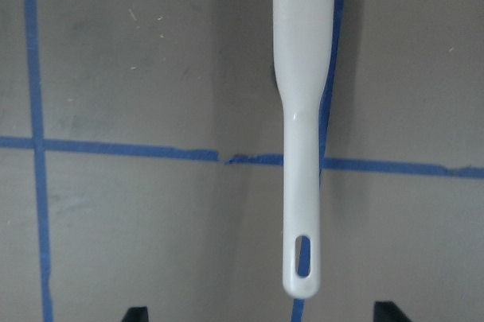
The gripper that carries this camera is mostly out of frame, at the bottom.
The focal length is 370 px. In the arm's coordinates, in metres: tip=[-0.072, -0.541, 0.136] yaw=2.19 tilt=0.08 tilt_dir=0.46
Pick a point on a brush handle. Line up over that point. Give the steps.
Brush handle: pixel (302, 9)
Going straight down, the gripper lands at: (248, 212)
Error right in the picture ~ 0.035 m
Error up in the picture ~ 0.148 m
Picture right, in the arm's axes = (cos(yaw), sin(yaw)) = (cos(2.19), sin(2.19)) = (-0.580, 0.814)
Picture up, in the arm's axes = (-sin(yaw), cos(yaw)) = (-0.814, -0.580)
Move = error right * picture right + error up * picture up = 0.035 * (-0.580, 0.814) + 0.148 * (-0.814, -0.580) = (-0.141, -0.057) m
Goal = tip + move = (-0.072, -0.541) + (-0.141, -0.057) = (-0.213, -0.598) m
Length of the move = sqrt((-0.141)**2 + (-0.057)**2) = 0.152 m
Lined up before moving (within 0.02 m)? 0.152 >= 0.02, so no
